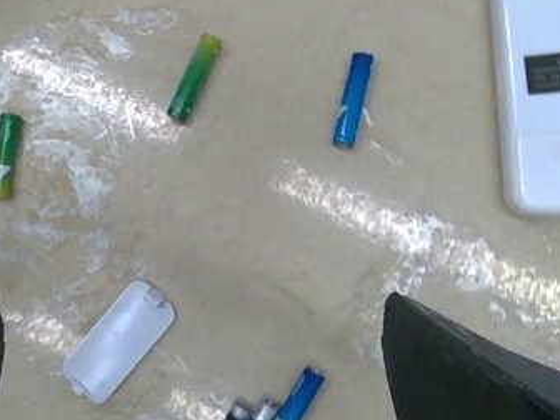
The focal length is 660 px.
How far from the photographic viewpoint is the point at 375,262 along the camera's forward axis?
0.306 metres

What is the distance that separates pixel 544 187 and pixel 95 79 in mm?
211

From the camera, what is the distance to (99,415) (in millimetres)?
306

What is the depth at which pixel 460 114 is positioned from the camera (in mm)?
311

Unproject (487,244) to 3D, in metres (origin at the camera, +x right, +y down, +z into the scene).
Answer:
(0.091, 0.015, 0.305)

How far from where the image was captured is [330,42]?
317 mm

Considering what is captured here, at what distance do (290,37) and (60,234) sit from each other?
0.147 meters

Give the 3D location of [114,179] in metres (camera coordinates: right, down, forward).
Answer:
(-0.082, -0.015, 0.316)

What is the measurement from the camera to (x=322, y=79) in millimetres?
316

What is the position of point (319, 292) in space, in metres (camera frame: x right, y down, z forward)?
(0.017, 0.038, 0.306)

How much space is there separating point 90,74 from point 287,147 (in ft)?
0.346

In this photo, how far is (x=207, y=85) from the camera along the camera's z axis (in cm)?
31.8

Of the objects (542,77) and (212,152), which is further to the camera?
(212,152)

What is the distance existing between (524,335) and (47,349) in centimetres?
22.1

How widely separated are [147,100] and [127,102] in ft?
0.033

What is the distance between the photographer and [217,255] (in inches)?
12.21

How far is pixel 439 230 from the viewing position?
306mm

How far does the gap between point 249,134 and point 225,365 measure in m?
0.110

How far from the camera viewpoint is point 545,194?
0.945 ft
